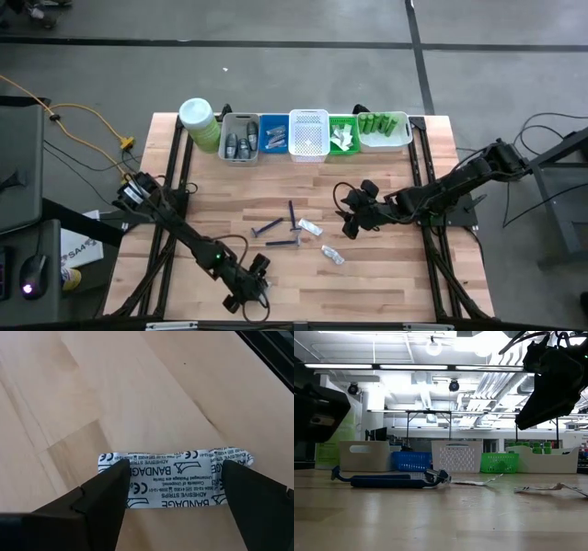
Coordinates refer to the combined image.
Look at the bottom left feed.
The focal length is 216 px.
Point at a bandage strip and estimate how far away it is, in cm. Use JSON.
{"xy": [172, 477], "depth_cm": 9.0}
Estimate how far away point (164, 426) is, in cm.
9.9
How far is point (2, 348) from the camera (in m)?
0.109
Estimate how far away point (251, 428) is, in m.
0.098
